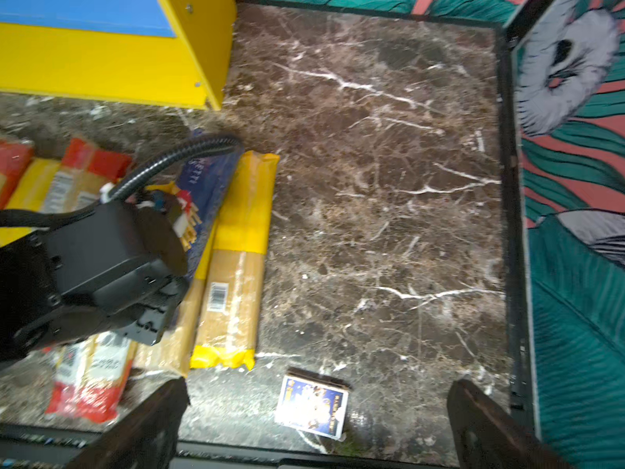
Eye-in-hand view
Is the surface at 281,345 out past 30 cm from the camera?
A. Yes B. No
A. Yes
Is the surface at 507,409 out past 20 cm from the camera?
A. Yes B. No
A. Yes
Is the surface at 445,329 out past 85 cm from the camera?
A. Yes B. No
B. No
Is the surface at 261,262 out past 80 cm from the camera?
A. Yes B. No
B. No
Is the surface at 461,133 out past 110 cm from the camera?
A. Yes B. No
B. No
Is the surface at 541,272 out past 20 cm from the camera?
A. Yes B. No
A. Yes
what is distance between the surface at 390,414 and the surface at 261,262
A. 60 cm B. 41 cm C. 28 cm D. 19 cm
C. 28 cm
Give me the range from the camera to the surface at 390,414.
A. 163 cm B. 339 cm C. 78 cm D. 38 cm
D. 38 cm
